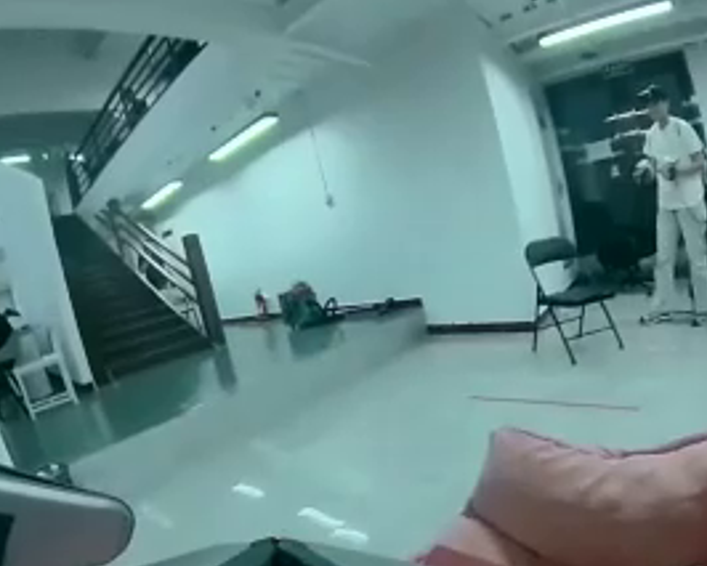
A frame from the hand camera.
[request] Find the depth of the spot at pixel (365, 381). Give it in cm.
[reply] The depth is 287.4 centimeters.
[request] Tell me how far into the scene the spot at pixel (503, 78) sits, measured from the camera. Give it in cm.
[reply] 363.1 centimeters.
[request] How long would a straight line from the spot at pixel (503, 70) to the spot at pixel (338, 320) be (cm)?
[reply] Straight line: 290.3 centimeters.
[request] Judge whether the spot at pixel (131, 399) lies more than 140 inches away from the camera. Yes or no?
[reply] no
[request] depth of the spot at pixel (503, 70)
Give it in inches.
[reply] Approximately 145.8 inches.
